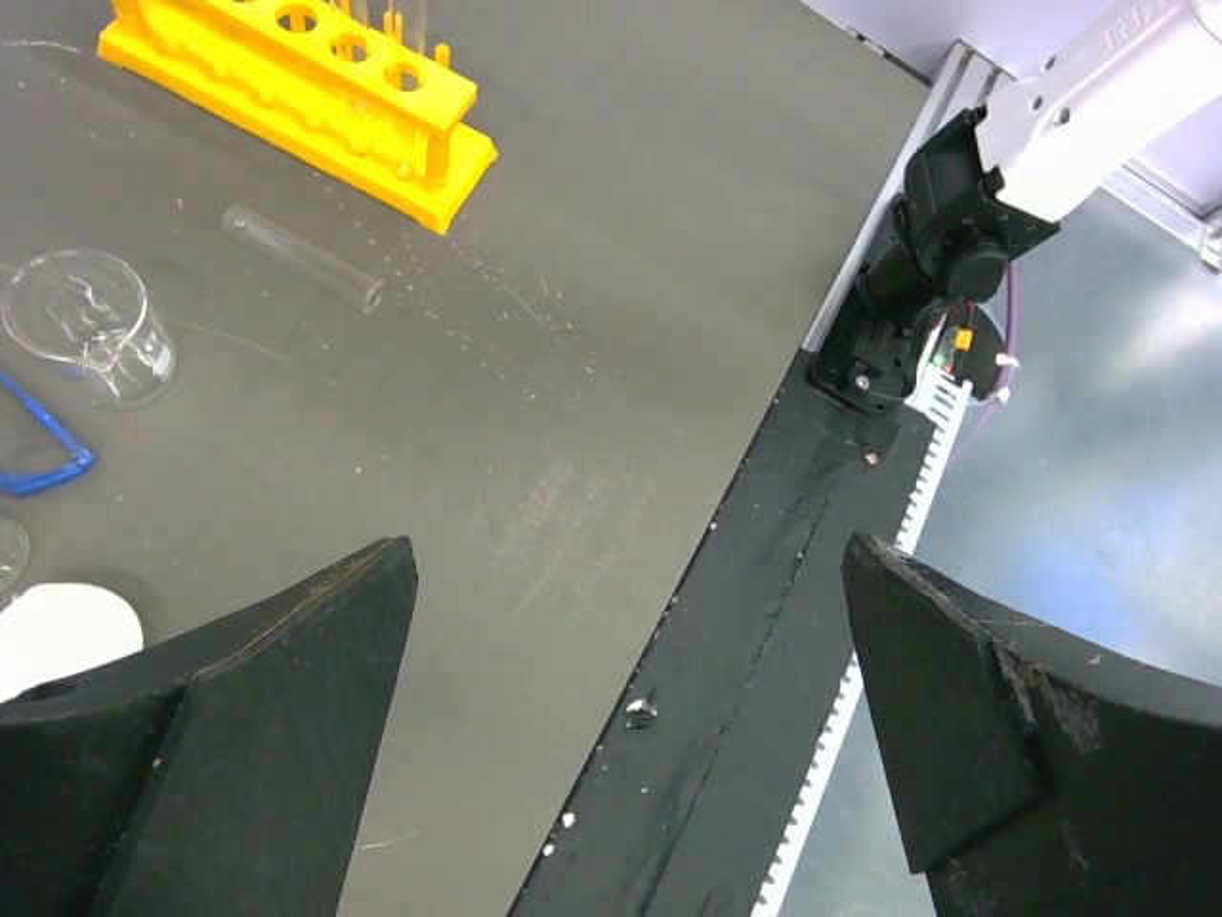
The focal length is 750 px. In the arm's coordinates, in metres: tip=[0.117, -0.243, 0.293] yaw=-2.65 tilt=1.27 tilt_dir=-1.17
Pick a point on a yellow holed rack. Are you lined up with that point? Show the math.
Yellow holed rack: at (319, 85)
Going straight down, the gripper lands at: (500, 684)
Error right in the image ~ -0.128 m
Error up in the image ~ 0.317 m
Image right, in the arm's axes = (cos(yaw), sin(yaw)) = (cos(-2.65), sin(-2.65)) = (-0.882, -0.472)
Image up, in the arm's axes = (-sin(yaw), cos(yaw)) = (0.472, -0.882)
Move = error right * image right + error up * image up = -0.128 * (-0.882, -0.472) + 0.317 * (0.472, -0.882) = (0.263, -0.219) m
Target = tip + move = (0.117, -0.243) + (0.263, -0.219) = (0.380, -0.462) m
Length of the move = sqrt(0.263**2 + (-0.219)**2) = 0.342 m
Lined up (within 0.02 m)? 0.342 >= 0.02, so no
